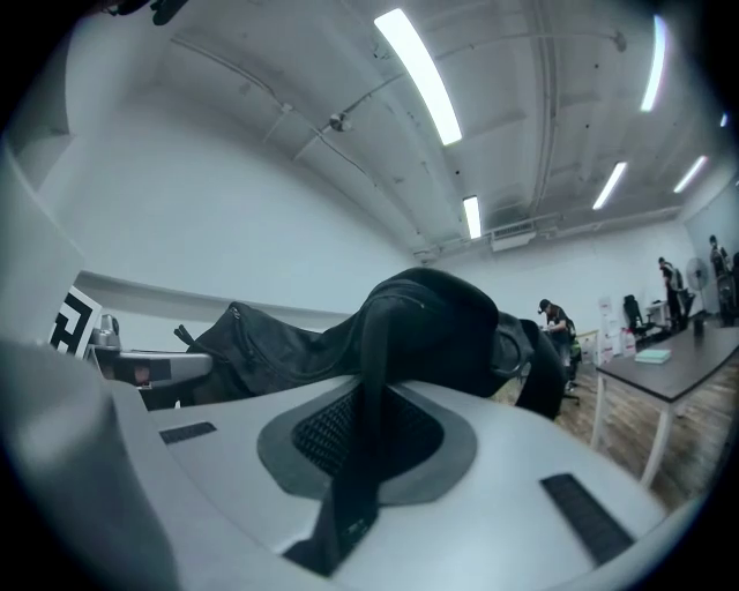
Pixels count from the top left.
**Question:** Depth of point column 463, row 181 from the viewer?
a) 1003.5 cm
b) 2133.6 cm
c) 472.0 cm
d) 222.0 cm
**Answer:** d)

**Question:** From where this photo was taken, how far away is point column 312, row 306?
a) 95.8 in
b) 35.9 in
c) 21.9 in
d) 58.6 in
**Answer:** d)

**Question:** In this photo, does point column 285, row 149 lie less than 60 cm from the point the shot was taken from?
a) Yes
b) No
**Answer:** b)

